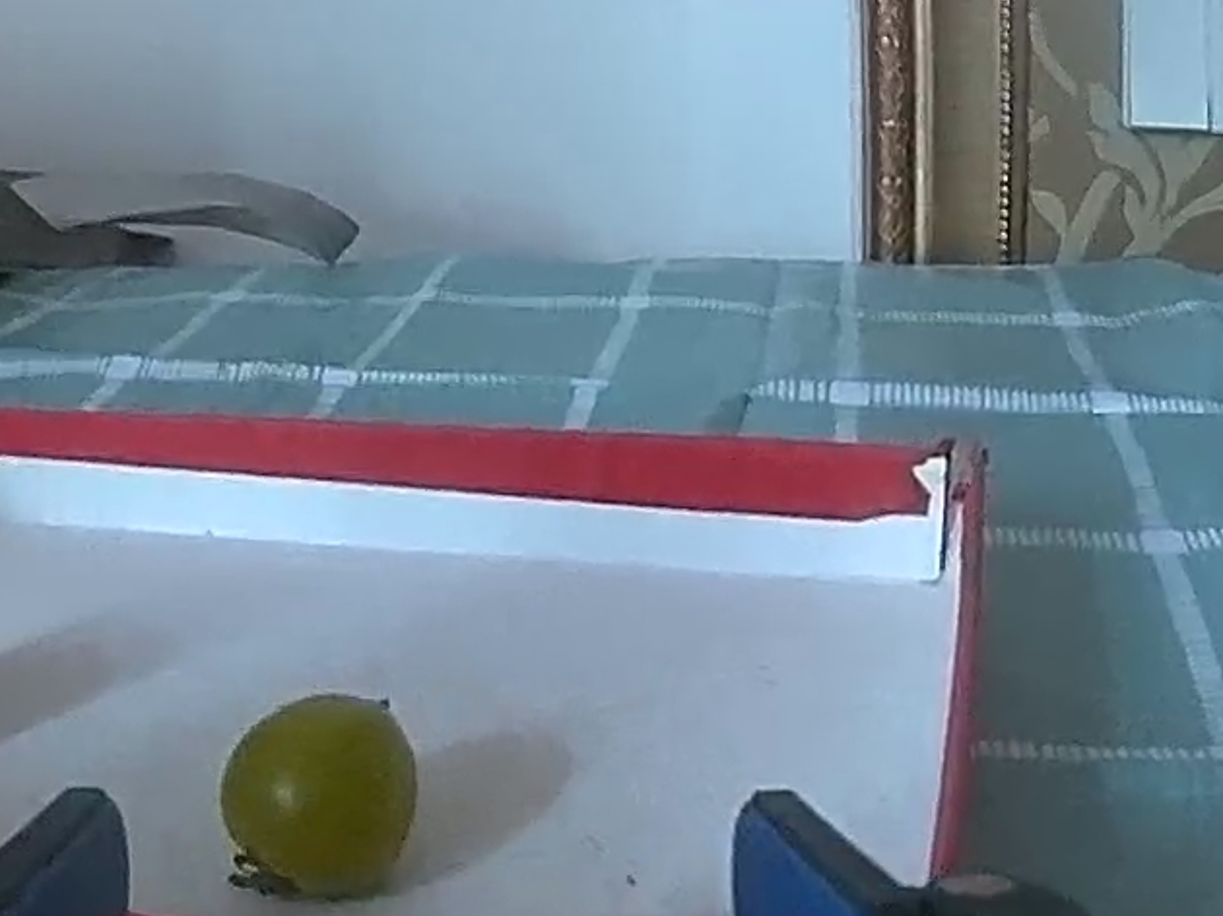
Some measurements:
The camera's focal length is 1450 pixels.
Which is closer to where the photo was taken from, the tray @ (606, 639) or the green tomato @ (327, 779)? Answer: The green tomato.
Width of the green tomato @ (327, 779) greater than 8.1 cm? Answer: No.
